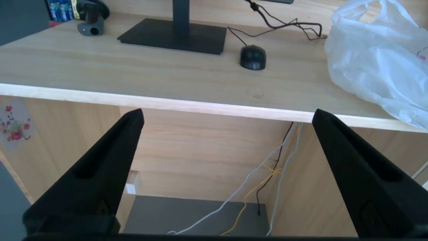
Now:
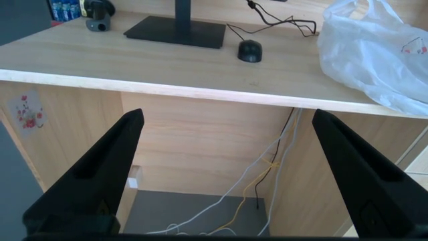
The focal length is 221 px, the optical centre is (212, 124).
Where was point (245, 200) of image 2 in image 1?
[247, 206]
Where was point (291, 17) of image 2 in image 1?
[296, 20]
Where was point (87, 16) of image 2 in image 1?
[80, 19]
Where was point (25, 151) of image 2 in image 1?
[11, 165]
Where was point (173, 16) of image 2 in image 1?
[171, 18]
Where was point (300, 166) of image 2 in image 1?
[304, 174]
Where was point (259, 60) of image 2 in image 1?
[263, 68]
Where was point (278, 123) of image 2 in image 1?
[281, 128]
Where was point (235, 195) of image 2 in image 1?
[236, 201]
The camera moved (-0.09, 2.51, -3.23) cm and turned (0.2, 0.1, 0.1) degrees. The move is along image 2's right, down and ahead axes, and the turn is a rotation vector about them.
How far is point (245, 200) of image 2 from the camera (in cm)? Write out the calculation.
Match in image 1: (247, 206)
Lens distortion: small
Without the rotation = (247, 206) rotated by (-0.2, -0.1, -0.1) degrees = (247, 207)
Parallax in y = 207 − 200 = 7 px, too small to triangulate
Depth ≈ 118.4 cm
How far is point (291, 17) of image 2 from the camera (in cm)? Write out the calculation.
Match in image 1: (296, 20)
Lens distortion: small
Without the rotation = (296, 20) rotated by (-0.2, -0.1, -0.1) degrees = (295, 21)
Parallax in x = 295 − 291 = 4 px, too small to triangulate
Depth ≈ 69.8 cm
